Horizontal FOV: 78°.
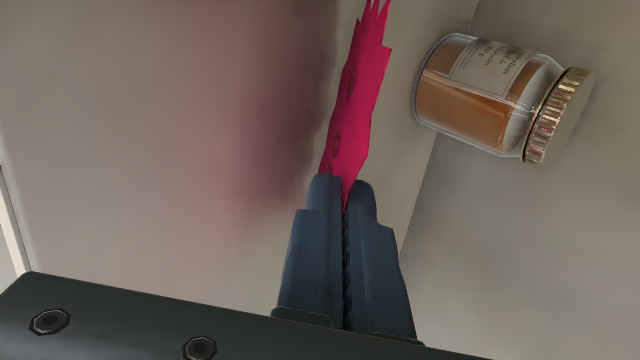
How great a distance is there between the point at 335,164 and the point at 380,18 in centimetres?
6.5

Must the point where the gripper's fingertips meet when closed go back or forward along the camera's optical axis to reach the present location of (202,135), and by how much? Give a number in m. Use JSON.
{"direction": "forward", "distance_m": 0.025}

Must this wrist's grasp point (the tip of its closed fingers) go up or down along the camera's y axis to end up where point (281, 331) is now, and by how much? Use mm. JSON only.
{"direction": "down", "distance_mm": 16}

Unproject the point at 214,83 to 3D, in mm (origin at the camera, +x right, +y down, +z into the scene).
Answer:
(-45, -41, 170)

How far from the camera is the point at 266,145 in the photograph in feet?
0.691

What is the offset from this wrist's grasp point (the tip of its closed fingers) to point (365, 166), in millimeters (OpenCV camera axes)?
(27, -17, 146)

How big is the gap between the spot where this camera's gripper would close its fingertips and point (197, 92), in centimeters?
7.4

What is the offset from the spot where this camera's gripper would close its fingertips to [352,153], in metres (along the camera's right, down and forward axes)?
(0.004, -0.016, -0.015)

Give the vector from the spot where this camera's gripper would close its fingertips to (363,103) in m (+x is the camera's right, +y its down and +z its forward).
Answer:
(0.008, -0.034, -0.015)

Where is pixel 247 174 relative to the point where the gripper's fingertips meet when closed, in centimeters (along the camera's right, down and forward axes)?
(-4.5, -1.0, 5.7)

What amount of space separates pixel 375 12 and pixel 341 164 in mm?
58

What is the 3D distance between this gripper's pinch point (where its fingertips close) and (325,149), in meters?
0.078

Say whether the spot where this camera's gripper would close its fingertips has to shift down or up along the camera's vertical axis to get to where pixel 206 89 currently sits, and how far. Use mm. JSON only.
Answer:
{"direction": "up", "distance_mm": 46}

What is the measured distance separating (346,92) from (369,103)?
6.0 cm

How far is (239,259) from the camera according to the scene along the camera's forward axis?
0.237 meters

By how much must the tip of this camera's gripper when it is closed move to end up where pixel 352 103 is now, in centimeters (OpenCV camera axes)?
(0.6, -3.8, 0.9)

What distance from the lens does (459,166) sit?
0.396m

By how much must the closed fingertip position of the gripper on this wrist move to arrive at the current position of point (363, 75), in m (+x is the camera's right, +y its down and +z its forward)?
(0.009, -0.046, -0.005)

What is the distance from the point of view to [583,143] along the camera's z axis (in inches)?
12.50

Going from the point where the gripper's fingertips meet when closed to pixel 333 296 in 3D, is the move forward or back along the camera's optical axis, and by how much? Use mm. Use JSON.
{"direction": "back", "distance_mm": 62}
